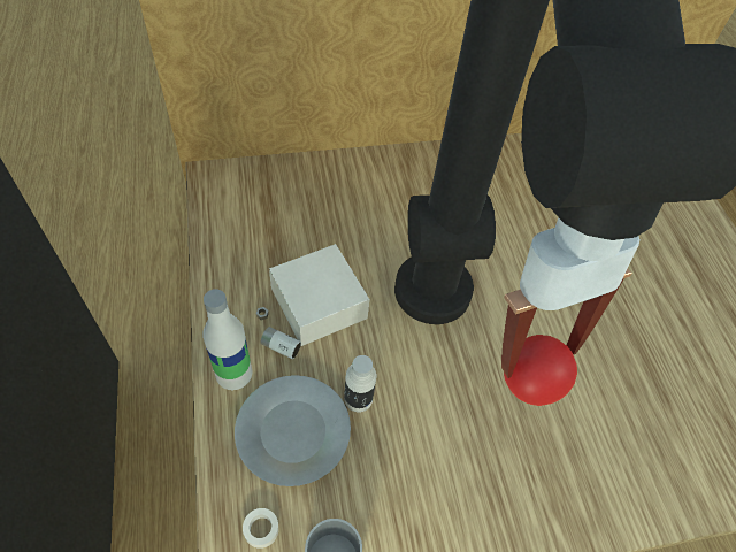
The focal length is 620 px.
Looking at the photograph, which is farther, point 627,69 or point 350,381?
point 350,381

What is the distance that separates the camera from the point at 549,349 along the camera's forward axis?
63.1 cm

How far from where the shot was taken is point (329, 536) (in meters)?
0.893

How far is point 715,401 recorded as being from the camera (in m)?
1.059

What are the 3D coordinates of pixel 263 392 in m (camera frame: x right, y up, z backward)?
(-0.168, -0.189, -1.003)

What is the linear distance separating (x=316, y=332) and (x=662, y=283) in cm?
67.6

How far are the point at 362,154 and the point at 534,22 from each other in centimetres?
71.3

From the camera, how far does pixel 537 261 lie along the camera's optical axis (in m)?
0.510

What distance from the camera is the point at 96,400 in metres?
1.667

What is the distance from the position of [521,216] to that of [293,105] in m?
0.513

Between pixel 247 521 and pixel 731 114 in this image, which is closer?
pixel 731 114

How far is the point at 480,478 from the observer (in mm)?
958

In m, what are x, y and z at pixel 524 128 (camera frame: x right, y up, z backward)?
(0.119, 0.112, -0.472)

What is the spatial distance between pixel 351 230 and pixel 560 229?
0.749 metres

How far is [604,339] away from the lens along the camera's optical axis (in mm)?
1116

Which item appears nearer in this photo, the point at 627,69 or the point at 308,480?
the point at 627,69

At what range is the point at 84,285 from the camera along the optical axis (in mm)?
2105
